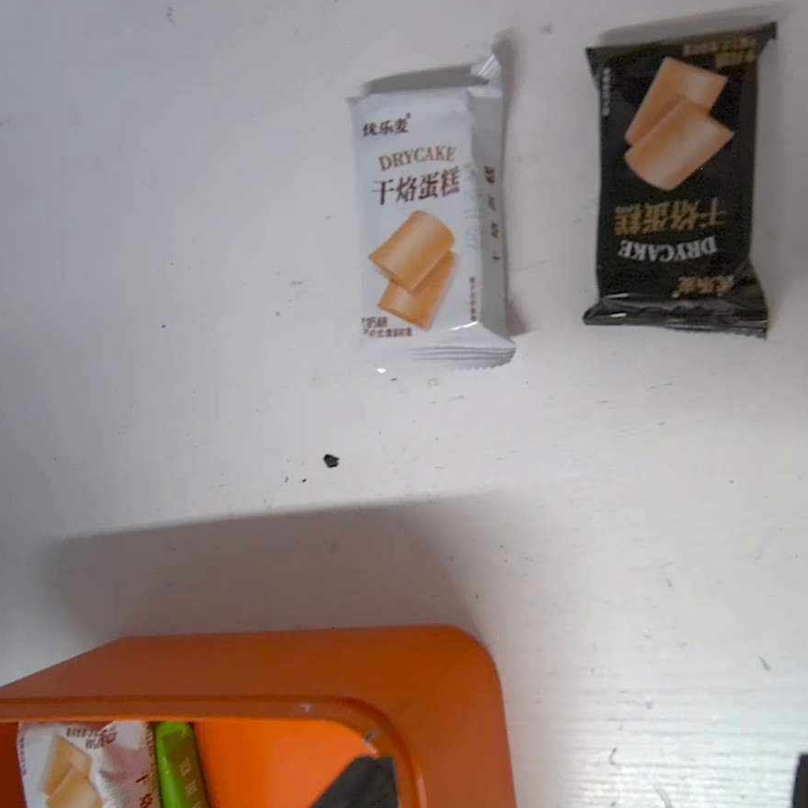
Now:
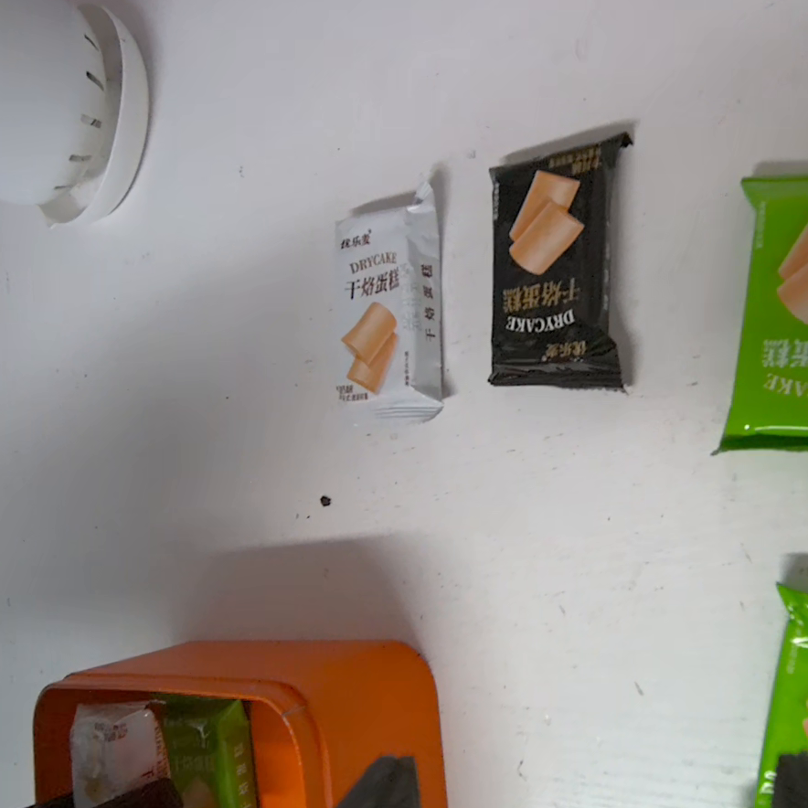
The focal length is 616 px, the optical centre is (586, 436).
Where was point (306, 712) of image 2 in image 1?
[392, 734]
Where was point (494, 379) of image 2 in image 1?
[592, 317]
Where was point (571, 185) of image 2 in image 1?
[714, 80]
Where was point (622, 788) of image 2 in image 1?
[743, 768]
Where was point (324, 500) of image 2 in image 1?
[329, 459]
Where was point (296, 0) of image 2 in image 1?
out of view
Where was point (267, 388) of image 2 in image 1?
[232, 314]
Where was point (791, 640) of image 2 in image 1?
out of view
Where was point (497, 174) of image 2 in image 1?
[603, 57]
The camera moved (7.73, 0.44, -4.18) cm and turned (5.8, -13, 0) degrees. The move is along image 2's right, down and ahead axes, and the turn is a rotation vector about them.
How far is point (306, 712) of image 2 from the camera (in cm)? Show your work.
Match in image 1: (392, 734)
Lens distortion: small, but non-square pixels can throw off triangulation
Depth by eye ≈ 20.1 cm
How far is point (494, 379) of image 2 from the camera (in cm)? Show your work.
Match in image 1: (592, 317)
Lens distortion: small
Corrected for the turn = (592, 317) rotated by (-5.8, 13, 0) degrees = (734, 378)
Parallax in x = 734 − 494 = 240 px
Pixels from centre = 734 − 586 = 148 px
Depth = (focal length × move right − pixels from centre × move ahead) ÷ parallax = (616 × 7.73 − 148 × (-4.18)) ÷ 240 = (4761.68 − (-618.64)) ÷ 240 = 5380.32 ÷ 240 = 22.4 cm
